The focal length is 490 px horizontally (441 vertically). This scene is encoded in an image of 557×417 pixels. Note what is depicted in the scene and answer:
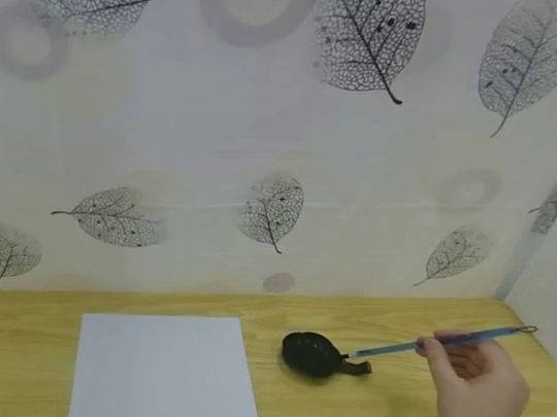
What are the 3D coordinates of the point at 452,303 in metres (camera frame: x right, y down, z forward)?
(0.235, 0.150, 0.770)

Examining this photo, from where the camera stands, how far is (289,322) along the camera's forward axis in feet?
2.19

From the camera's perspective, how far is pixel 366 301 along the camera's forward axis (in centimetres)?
73.6

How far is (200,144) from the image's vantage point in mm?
525

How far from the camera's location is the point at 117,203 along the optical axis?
1.798 feet

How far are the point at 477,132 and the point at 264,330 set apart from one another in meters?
0.35

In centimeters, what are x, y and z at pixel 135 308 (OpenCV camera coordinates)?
(-19.0, 15.1, 63.4)

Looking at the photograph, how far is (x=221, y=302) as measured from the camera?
671mm

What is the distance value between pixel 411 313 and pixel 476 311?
0.280ft

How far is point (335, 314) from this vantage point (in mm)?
707

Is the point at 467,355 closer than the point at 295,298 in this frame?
Yes

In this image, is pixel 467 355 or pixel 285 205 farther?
pixel 285 205

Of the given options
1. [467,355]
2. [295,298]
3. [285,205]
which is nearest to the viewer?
[467,355]

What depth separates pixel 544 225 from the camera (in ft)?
2.55

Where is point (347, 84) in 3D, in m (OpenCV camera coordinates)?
(0.062, -0.132, 0.521)

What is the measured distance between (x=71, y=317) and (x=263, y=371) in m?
0.25

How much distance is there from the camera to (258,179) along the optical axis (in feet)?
1.88

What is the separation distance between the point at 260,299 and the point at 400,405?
215 mm

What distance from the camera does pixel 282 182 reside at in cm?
58.2

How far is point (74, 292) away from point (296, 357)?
0.981 feet

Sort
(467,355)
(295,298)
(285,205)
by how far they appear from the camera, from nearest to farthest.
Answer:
(467,355)
(285,205)
(295,298)

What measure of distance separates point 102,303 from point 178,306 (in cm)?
10.5
